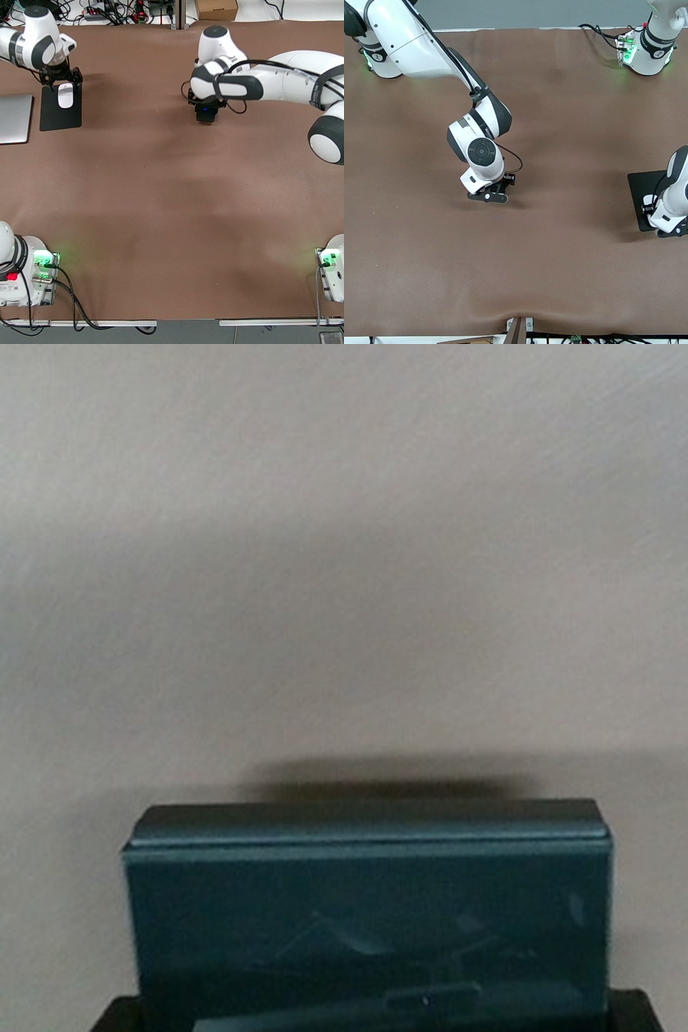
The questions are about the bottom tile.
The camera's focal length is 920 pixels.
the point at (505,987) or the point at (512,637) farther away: point at (512,637)
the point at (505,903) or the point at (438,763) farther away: point at (438,763)
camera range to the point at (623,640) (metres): 0.15
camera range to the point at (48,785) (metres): 0.17
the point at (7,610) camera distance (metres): 0.16
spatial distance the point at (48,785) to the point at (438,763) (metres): 0.07
